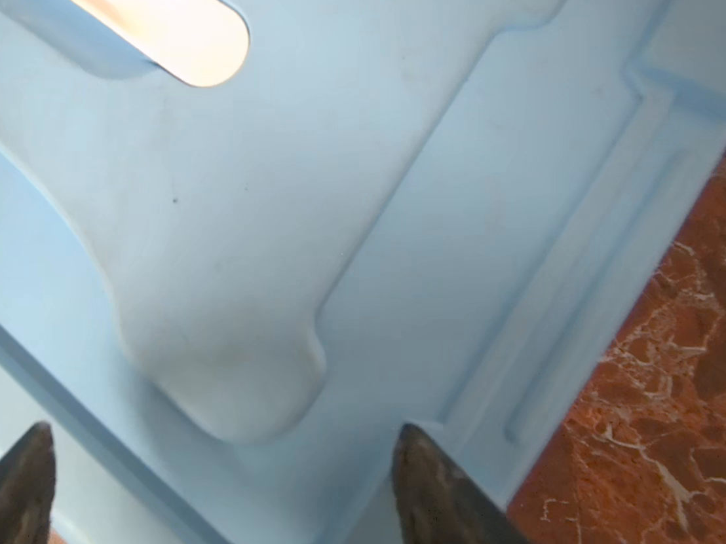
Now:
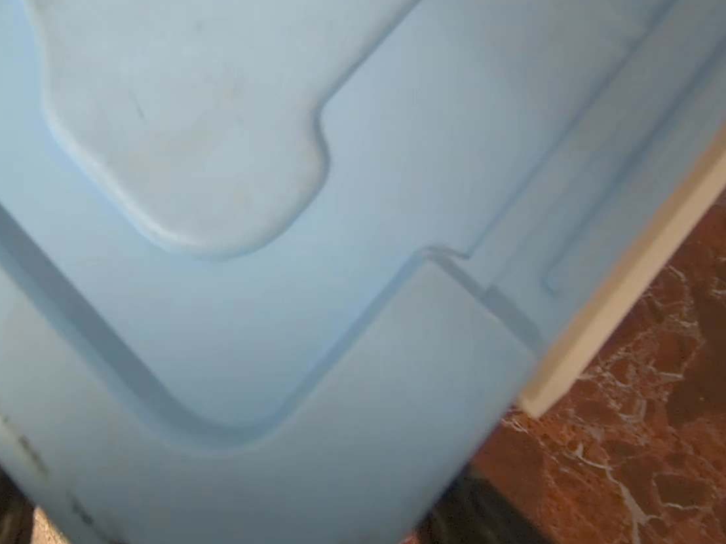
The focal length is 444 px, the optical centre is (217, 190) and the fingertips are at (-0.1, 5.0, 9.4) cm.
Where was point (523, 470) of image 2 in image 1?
[554, 456]
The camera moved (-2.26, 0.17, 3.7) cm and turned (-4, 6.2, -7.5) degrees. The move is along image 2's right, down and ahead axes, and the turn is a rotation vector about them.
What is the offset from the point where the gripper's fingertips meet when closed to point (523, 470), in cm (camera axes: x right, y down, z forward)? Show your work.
Same point in image 1: (554, 456)
Lens distortion: small
With the camera's turn undone = (554, 456) rotated by (4, -6.2, 7.5) degrees = (442, 434)
Shift in x = 442 − 523 = -81 px
Pixels from centre = 442 − 217 = 225 px
Depth = (focal length × move right − pixels from centre × move ahead) ÷ shift = (444 × (-2.26) − 225 × 3.7) ÷ (-81) = (-1003.44 − 832.5) ÷ (-81) = -1835.94 ÷ (-81) = 22.7 cm
Right of the camera ≈ 15.8 cm
Down from the camera ≈ 13.5 cm
Offset = (right, down, depth) − fingertips = (15.8, 13.5, 22.7) − (-0.1, 5.0, 9.4) = (15.9, 8.5, 13.3) cm
Would the fingertips close on that exact spot? no
